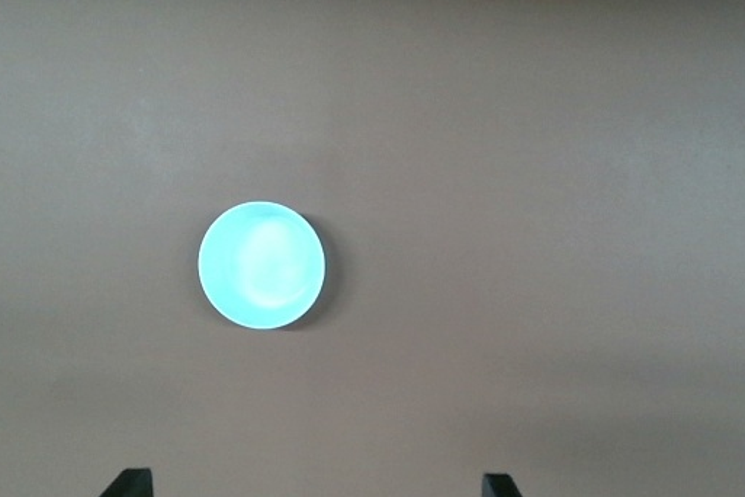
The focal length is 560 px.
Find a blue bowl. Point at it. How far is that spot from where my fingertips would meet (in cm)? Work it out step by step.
Where the fingertips would meet: pixel (322, 486), depth ≈ 16.4 cm
Blue bowl: pixel (260, 257), depth ≈ 56.5 cm
Ahead = object depth - fingertip depth = 56.5 - 16.4 = 40.1 cm
Right of the fingertips ≈ -8.8 cm
Down from the fingertips ≈ -8.3 cm
Distance = √(ahead² + right² + down²) = √(40.1² + (-8.8)² + (-8.3)²) = 41.9 cm
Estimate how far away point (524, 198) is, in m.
0.547
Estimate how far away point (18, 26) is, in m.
0.565
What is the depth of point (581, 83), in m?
0.534
